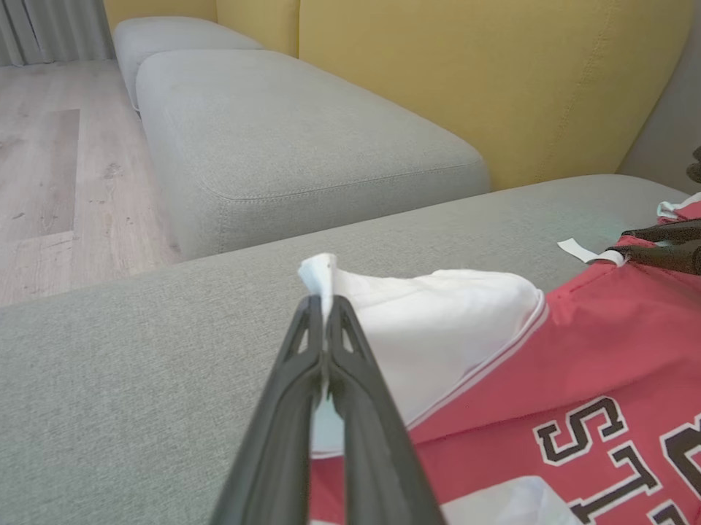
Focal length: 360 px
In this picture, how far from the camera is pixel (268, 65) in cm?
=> roughly 104.5 cm
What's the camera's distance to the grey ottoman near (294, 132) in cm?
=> roughly 61.8 cm
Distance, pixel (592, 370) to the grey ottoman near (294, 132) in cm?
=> roughly 54.7 cm
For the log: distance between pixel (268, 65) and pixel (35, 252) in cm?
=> roughly 81.5 cm
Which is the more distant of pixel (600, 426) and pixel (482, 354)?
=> pixel (600, 426)
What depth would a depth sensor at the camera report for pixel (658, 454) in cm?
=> roughly 19.8 cm
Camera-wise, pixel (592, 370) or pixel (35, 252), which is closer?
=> pixel (592, 370)
